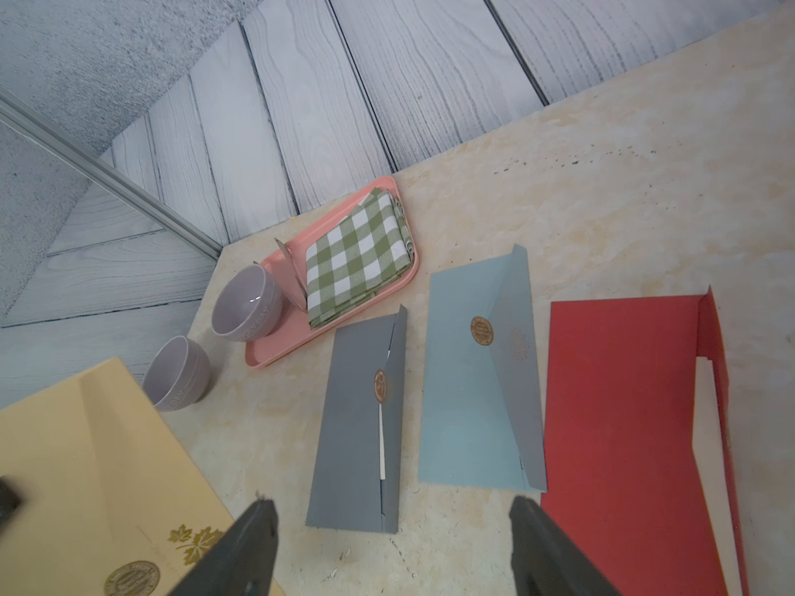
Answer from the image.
* **the envelope at x=482, y=420 fingertip range:** 22.3cm
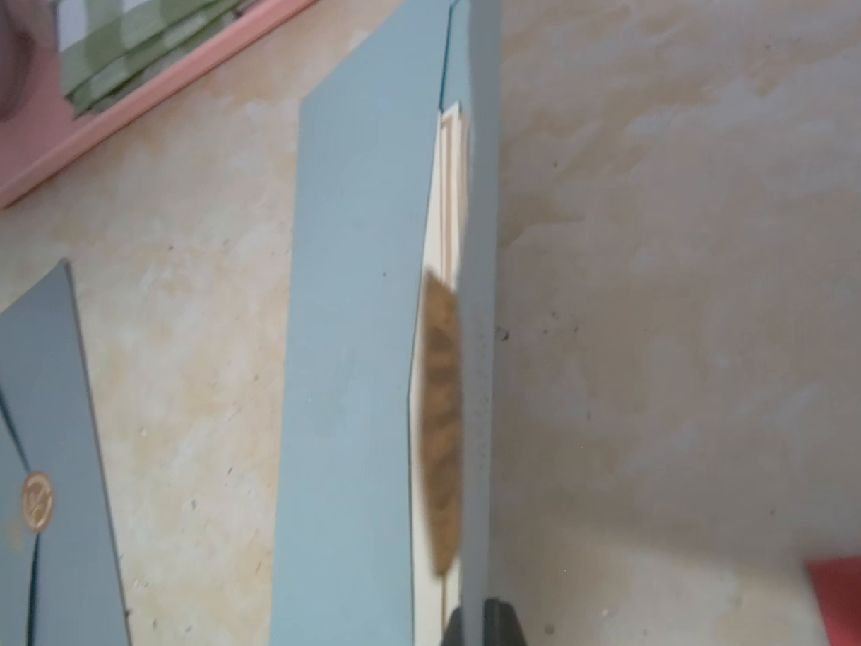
* **the round gold seal at x=36, y=499 fingertip range:** 28.2cm
